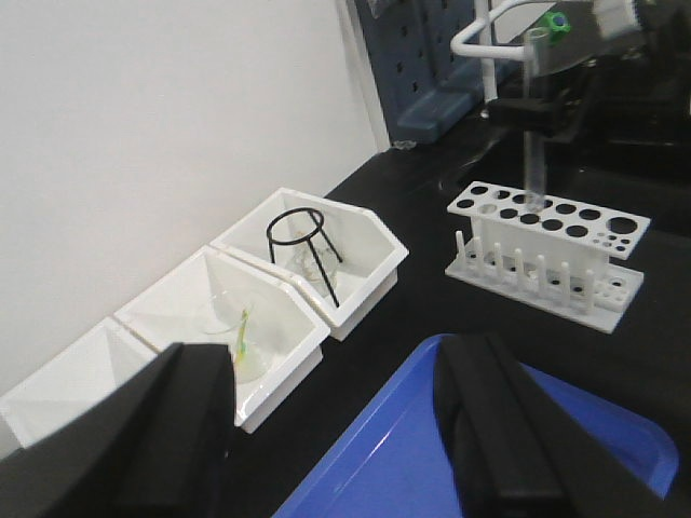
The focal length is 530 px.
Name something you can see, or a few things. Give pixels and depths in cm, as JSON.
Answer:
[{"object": "test tube", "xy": [532, 163], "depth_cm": 63.7}, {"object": "blue tray", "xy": [400, 464], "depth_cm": 54.5}, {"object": "white rack", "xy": [550, 244], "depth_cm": 63.5}]

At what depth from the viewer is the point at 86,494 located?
0.068 meters

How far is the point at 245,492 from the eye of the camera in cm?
56.6

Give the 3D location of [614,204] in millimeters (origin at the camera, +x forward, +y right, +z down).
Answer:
(779, 397, -52)

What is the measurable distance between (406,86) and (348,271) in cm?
44.7

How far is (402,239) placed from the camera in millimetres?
839

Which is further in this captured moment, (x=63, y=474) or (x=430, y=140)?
(x=430, y=140)

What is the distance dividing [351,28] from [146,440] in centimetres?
95.6

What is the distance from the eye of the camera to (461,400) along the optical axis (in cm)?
9.8

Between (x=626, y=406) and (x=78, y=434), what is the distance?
1.903ft

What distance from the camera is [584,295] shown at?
0.637 meters

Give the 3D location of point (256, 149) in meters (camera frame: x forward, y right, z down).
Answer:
(0.869, -0.138, -0.148)

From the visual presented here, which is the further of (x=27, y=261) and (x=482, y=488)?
(x=27, y=261)

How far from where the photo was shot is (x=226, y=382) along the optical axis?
10.9cm

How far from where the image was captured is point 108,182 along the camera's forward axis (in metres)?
0.706

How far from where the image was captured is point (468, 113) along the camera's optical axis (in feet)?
3.584

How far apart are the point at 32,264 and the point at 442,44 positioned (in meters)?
0.860

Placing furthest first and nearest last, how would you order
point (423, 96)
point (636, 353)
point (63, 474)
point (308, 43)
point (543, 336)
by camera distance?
point (423, 96)
point (308, 43)
point (543, 336)
point (636, 353)
point (63, 474)
